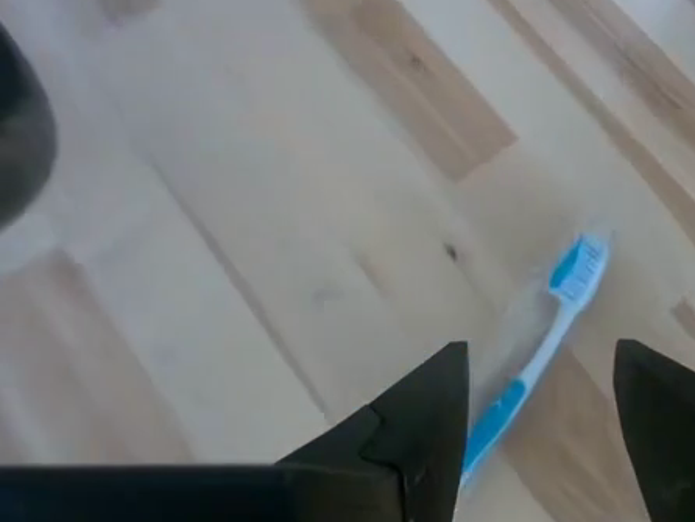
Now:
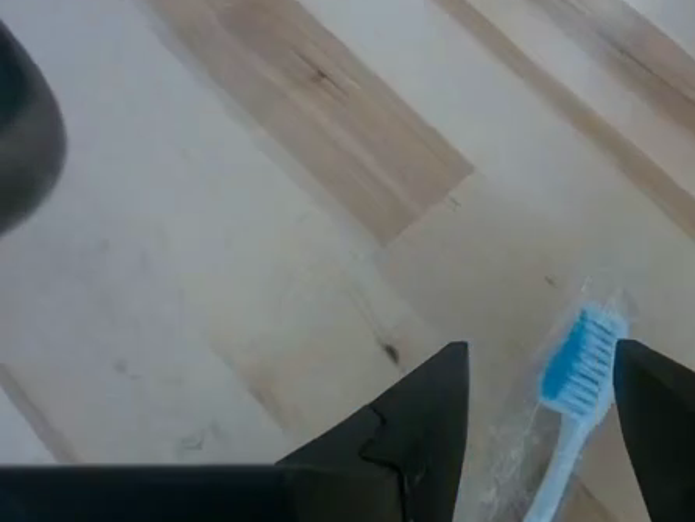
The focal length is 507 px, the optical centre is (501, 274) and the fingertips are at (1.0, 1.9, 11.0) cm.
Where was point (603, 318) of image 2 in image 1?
[594, 243]
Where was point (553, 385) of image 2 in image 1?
[556, 280]
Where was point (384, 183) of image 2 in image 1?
[455, 141]
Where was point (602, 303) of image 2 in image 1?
[594, 233]
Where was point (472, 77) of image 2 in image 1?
[523, 74]
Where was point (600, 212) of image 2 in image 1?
[601, 175]
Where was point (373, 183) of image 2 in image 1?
[447, 140]
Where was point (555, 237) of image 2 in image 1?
[568, 188]
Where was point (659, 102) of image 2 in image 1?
[655, 104]
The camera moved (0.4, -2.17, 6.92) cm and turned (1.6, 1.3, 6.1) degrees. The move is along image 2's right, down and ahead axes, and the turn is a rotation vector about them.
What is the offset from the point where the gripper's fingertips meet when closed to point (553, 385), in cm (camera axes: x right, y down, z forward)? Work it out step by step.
Match in image 1: (556, 280)
Lens distortion: small
With the camera's turn undone = (556, 280) rotated by (-1.6, -1.3, -6.1) degrees = (546, 289)
Shift in y = 289 - 385 = -96 px
Pixels from centre = 289 - 274 = 15 px
Depth = (focal length · move down - pixels from centre · move ahead) / shift = (507 · (-2.17) - 15 · 6.92) / (-96) = (-1100.19 - 103.8) / (-96) = -1203.99 / (-96) = 12.5 cm
Right of the camera = (x - centre x) · depth / focal length = (553 - 501) · 12.5 / 507 = 1.3 cm
Down from the camera = (y - centre y) · depth / focal length = (385 - 274) · 12.5 / 507 = 2.7 cm
Offset = (right, down, depth) - fingertips = (1.3, 2.7, 12.5) - (1.0, 1.9, 11.0) = (0.3, 0.8, 1.5) cm
Is that point where the fingertips would close? maybe
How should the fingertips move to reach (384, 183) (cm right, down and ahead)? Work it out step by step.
Match in image 1: (455, 141)
Lens distortion: small
With the camera's turn undone = (455, 141) rotated by (-1.6, -1.3, -6.1) degrees = (431, 162)
Shift in x = 431 - 384 = 47 px
Pixels from centre = 431 - 501 = -70 px
Depth = (focal length · move right - pixels from centre · move ahead) / shift = (507 · 0.4 - (-70) · 6.92) / 47 = (202.8 - (-484.4)) / 47 = 687.2 / 47 = 14.6 cm
Right of the camera = (x - centre x) · depth / focal length = (384 - 501) · 14.6 / 507 = -3.4 cm
Down from the camera = (y - centre y) · depth / focal length = (183 - 274) · 14.6 / 507 = -2.6 cm
Offset = (right, down, depth) - fingertips = (-3.4, -2.6, 14.6) - (1.0, 1.9, 11.0) = (-4.4, -4.5, 3.6) cm
Is that point where the fingertips would close? no
